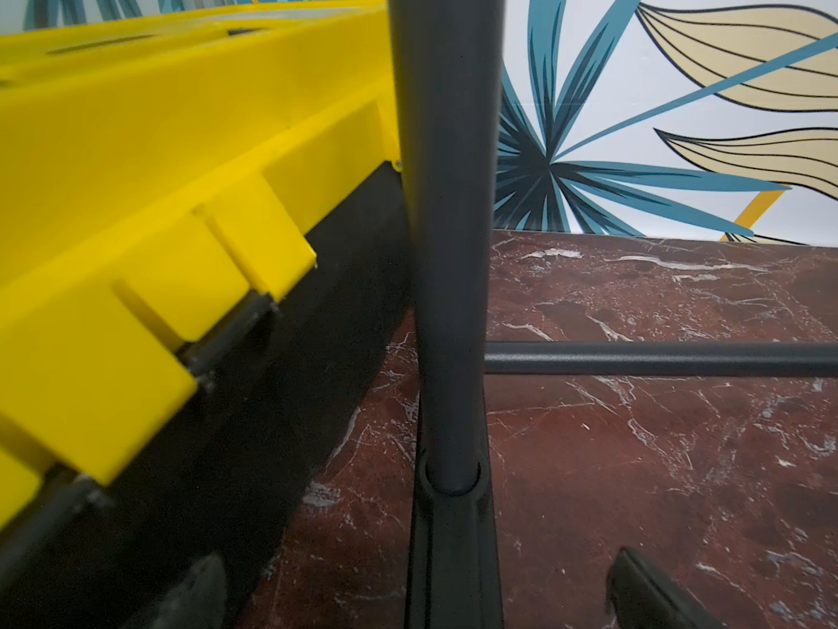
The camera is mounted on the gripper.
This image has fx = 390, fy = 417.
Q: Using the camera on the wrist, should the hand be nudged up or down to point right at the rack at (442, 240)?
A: Needs to go up.
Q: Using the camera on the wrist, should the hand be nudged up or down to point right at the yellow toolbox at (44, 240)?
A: Needs to go up.
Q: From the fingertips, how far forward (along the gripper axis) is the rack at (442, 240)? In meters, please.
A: About 0.029 metres, forward only.
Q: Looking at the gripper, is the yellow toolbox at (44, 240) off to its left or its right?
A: My answer: left.
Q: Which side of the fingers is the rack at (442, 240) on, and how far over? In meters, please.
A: That's 0.006 metres to the right.
